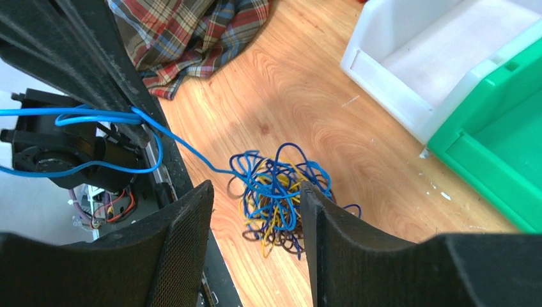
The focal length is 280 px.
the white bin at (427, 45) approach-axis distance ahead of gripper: 19.4cm
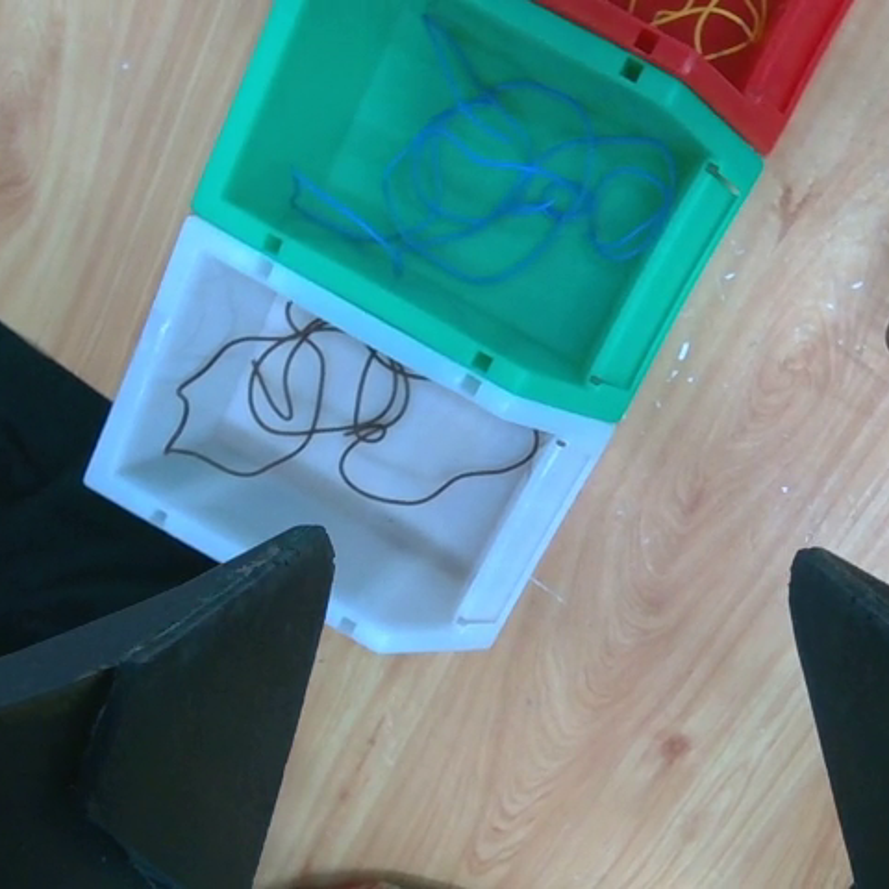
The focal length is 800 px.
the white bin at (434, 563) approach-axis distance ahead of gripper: 12.6cm
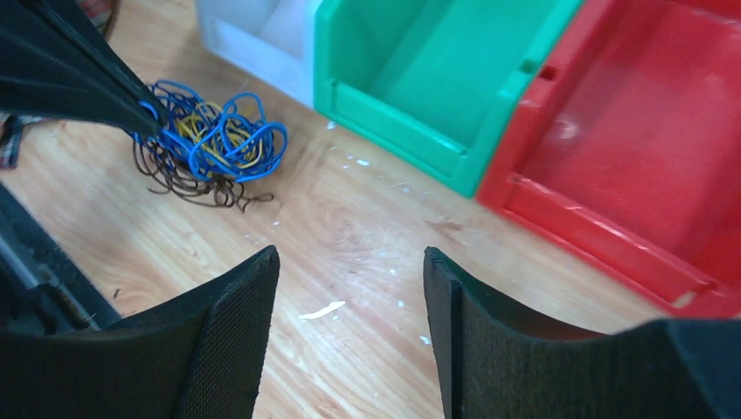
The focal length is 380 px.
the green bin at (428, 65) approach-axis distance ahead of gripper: 16.7cm
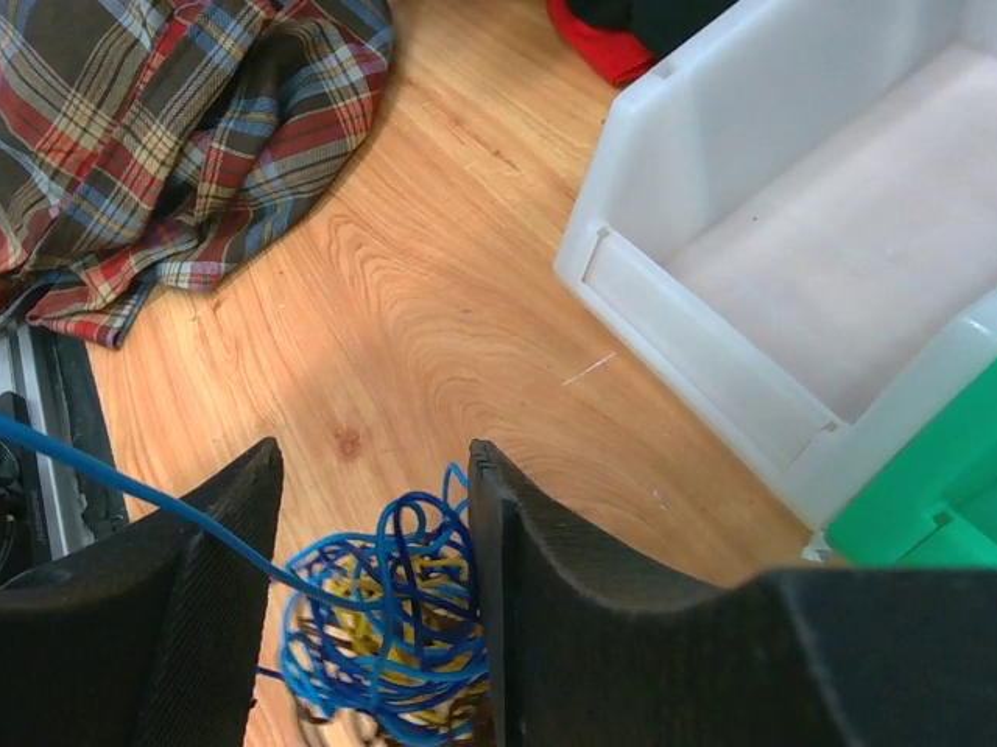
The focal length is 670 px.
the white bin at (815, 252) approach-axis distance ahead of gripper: 10.2cm
